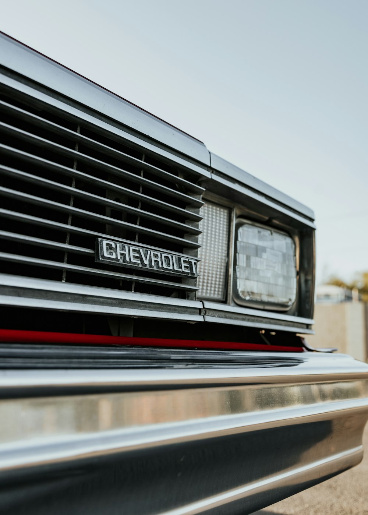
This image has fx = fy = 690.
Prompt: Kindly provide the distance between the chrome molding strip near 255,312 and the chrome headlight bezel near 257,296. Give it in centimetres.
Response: 6.0 cm

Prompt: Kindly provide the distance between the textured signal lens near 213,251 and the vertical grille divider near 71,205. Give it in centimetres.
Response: 31.2 cm

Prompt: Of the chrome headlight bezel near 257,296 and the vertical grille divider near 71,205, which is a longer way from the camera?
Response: the chrome headlight bezel

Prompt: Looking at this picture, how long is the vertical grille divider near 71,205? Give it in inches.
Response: 8.1 in

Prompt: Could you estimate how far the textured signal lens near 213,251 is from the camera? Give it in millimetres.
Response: 1130 mm

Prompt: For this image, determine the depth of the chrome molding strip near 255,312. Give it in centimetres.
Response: 114.3 cm

